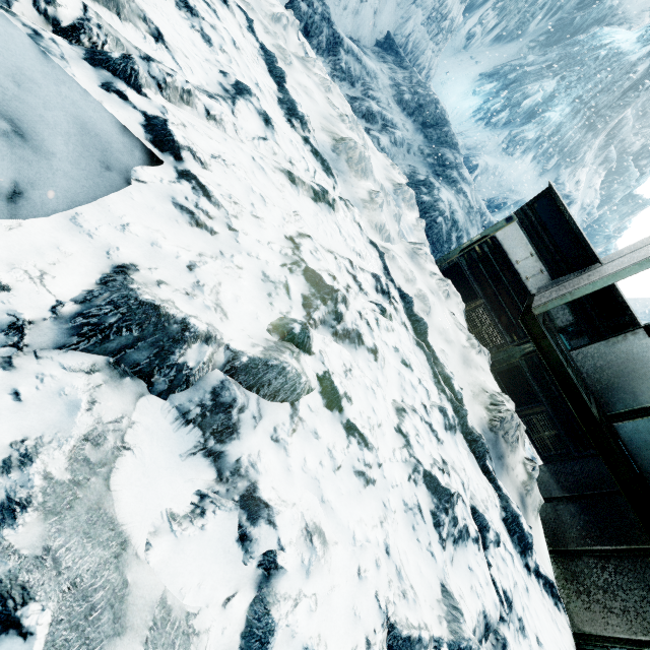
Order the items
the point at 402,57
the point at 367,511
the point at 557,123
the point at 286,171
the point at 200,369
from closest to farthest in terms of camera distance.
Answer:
the point at 200,369 → the point at 367,511 → the point at 286,171 → the point at 402,57 → the point at 557,123

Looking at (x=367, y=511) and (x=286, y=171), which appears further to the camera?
(x=286, y=171)

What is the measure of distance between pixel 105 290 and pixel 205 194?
1.30 meters

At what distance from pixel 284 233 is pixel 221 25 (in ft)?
14.8

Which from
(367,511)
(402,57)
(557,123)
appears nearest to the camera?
(367,511)

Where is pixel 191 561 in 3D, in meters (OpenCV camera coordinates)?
(-0.57, 1.00, 1.38)

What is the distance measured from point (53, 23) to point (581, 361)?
9.70m

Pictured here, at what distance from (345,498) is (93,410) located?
65.8 inches

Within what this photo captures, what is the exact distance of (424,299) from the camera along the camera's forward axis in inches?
298

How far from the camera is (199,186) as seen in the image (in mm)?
2496

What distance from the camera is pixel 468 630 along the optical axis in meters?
2.38

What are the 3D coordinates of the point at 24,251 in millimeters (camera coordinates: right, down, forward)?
(-1281, -314, 1387)

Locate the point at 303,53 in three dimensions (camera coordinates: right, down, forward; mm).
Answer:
(-738, -9182, 10984)

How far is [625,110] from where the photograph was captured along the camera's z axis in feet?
92.4

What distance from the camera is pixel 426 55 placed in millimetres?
20984

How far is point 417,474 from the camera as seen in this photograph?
310cm

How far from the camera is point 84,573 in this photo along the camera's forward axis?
96 centimetres

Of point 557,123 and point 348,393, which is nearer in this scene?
point 348,393

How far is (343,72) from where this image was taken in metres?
14.0

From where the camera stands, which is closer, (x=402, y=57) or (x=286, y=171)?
(x=286, y=171)

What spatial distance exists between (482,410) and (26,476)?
762 cm

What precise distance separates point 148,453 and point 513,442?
7827mm

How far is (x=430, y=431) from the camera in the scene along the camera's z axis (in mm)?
4285
